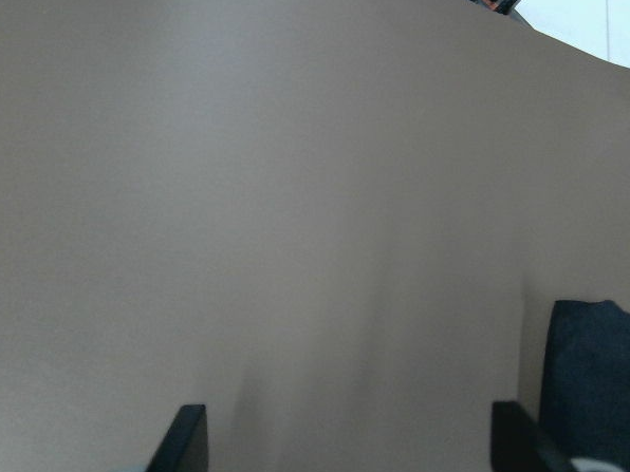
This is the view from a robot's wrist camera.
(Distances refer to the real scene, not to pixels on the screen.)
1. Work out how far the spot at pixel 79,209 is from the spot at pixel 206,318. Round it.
7 cm
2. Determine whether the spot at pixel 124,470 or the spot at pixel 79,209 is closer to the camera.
the spot at pixel 124,470
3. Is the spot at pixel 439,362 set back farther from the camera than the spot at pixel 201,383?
yes
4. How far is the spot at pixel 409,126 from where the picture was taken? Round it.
28 cm
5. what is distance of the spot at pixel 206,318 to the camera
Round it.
21 cm
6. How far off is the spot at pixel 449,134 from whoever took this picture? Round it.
29 cm
